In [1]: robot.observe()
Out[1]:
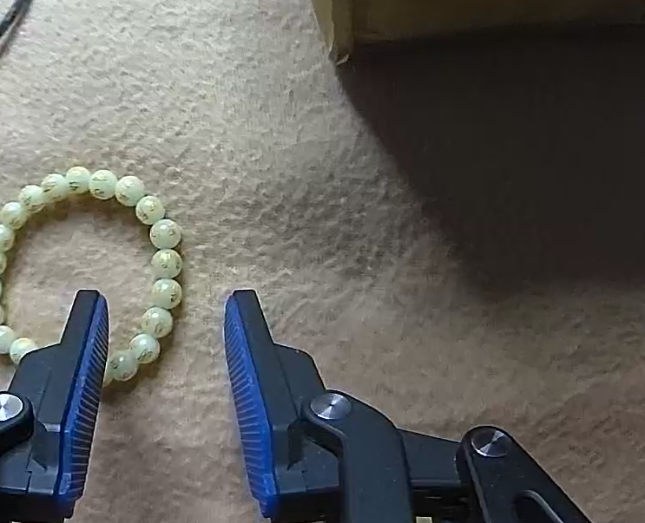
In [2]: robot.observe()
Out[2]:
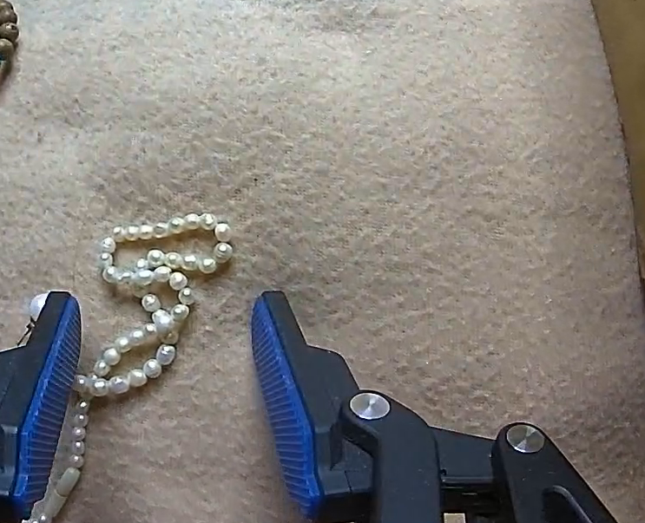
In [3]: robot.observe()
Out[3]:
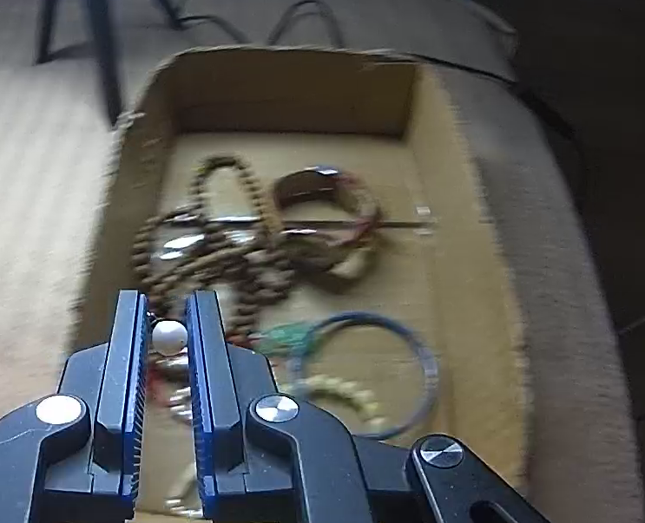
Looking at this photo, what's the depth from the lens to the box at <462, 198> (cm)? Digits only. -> 27.0
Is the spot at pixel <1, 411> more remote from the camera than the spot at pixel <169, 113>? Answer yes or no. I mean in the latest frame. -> No
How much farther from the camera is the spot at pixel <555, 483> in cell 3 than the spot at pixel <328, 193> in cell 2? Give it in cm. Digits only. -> 11.6
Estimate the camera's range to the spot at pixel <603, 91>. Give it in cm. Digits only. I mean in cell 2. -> 12.6
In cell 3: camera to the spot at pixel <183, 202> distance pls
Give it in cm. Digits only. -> 30.5
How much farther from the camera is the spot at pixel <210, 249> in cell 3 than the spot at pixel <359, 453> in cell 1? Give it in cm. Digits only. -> 20.6
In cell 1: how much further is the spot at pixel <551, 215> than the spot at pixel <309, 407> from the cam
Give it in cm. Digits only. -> 4.8
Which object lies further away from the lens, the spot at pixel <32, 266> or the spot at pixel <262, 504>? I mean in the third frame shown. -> spot at pixel <32, 266>
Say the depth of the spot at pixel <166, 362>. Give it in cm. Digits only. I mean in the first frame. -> 13.0
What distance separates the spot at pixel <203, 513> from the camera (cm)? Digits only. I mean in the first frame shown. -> 12.6
